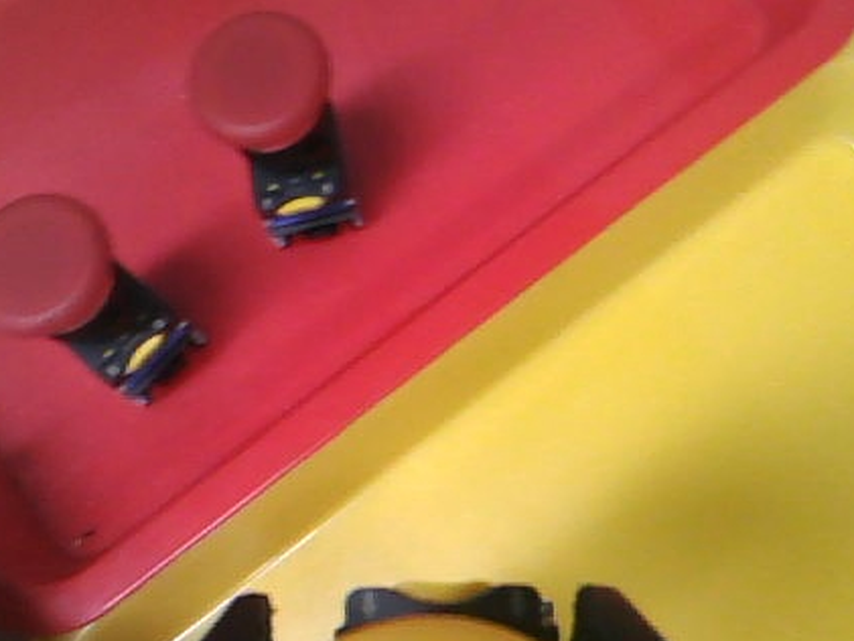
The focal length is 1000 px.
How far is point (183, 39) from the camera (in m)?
0.36
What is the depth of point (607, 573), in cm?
29.8
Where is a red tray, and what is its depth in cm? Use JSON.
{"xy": [530, 80], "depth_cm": 34.0}
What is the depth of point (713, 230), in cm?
31.9
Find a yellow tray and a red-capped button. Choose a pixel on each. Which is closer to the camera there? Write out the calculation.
Yellow tray: at (777, 414), depth: about 30.3 cm
Red-capped button: at (258, 80), depth: about 26.7 cm
Depths: 26.7 < 30.3
Closer: red-capped button
